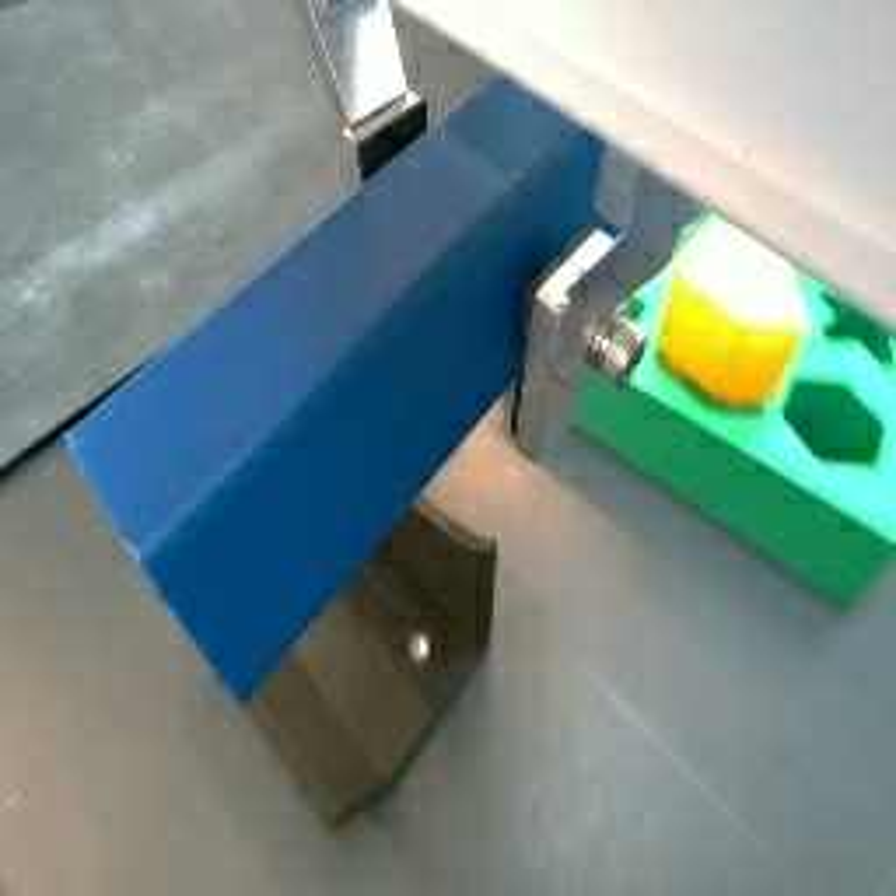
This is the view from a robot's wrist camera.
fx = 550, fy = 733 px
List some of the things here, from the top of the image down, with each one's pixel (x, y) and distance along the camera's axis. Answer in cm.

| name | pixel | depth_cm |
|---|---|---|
| yellow hexagonal block | [736, 320] | 26.6 |
| green shape sorter block | [831, 523] | 27.6 |
| dark metal bracket | [386, 656] | 28.4 |

